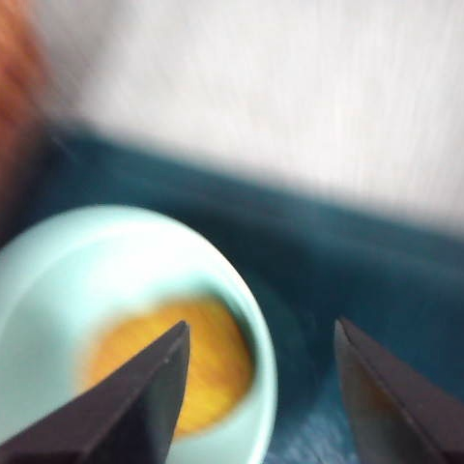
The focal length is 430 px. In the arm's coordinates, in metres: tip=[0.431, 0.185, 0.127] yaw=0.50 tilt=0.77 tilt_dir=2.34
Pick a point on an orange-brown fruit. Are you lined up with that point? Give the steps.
Orange-brown fruit: at (216, 362)
Going straight down, the gripper lands at: (306, 361)
Error right in the picture: about -0.036 m
Error up in the picture: about -0.003 m
Picture right, in the arm's axes = (cos(yaw), sin(yaw)) = (cos(0.50), sin(0.50)) = (0.878, 0.479)
Picture up, in the arm's axes = (-sin(yaw), cos(yaw)) = (-0.479, 0.878)
Move = error right * picture right + error up * picture up = -0.036 * (0.878, 0.479) + (-0.003) * (-0.479, 0.878) = (-0.030, -0.020) m
Goal = tip + move = (0.431, 0.185) + (-0.030, -0.020) = (0.401, 0.165) m
Length of the move = sqrt((-0.030)^2 + (-0.020)^2) = 0.036 m
Lined up (within 0.02 m)? 0.036 >= 0.02, so no
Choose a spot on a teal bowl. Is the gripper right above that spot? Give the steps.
Teal bowl: at (49, 319)
Going straight down, the gripper lands at: (306, 361)
Error right in the picture: about -0.108 m
Error up in the picture: about 0.015 m
Picture right, in the arm's axes = (cos(yaw), sin(yaw)) = (cos(0.50), sin(0.50)) = (0.878, 0.479)
Picture up, in the arm's axes = (-sin(yaw), cos(yaw)) = (-0.479, 0.878)
Move = error right * picture right + error up * picture up = -0.108 * (0.878, 0.479) + 0.015 * (-0.479, 0.878) = (-0.102, -0.039) m
Goal = tip + move = (0.431, 0.185) + (-0.102, -0.039) = (0.329, 0.146) m
Length of the move = sqrt((-0.102)^2 + (-0.039)^2) = 0.109 m
Lined up (within 0.02 m)? 0.109 >= 0.02, so no
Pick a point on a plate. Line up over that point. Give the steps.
Plate: at (218, 280)
Going straight down, the gripper lands at: (306, 361)
Error right in the picture: about -0.036 m
Error up in the picture: about 0.034 m
Picture right, in the arm's axes = (cos(yaw), sin(yaw)) = (cos(0.50), sin(0.50)) = (0.878, 0.479)
Picture up, in the arm's axes = (-sin(yaw), cos(yaw)) = (-0.479, 0.878)
Move = error right * picture right + error up * picture up = -0.036 * (0.878, 0.479) + 0.034 * (-0.479, 0.878) = (-0.048, 0.013) m
Goal = tip + move = (0.431, 0.185) + (-0.048, 0.013) = (0.383, 0.198) m
Length of the move = sqrt((-0.048)^2 + 0.013^2) = 0.050 m
Lined up before moving (within 0.02 m)? 0.050 >= 0.02, so no
